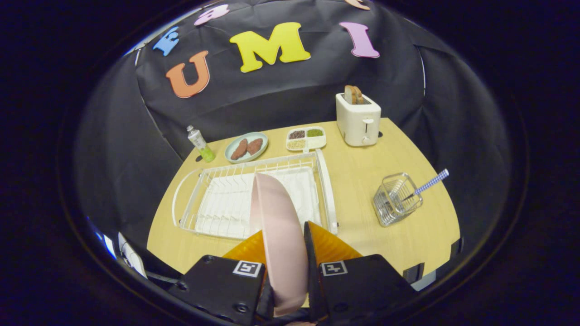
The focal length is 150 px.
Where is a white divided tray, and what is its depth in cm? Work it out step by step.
Pixel: (306, 138)
Opposite edges: (285, 141), (326, 137)
Apparent size = sqrt((326 - 285)^2 + (141 - 137)^2) = 41 px
Real size: about 16.6 cm
Depth = focal length * real size / apparent size = 150 * 16.6 / 41 = 60.7 cm
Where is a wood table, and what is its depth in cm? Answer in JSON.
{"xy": [362, 181], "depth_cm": 38.7}
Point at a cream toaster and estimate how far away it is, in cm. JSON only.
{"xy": [357, 118], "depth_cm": 41.2}
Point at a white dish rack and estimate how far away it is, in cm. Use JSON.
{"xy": [231, 197], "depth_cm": 42.8}
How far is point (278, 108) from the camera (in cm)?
70.5
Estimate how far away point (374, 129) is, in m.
0.43
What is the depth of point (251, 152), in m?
0.58
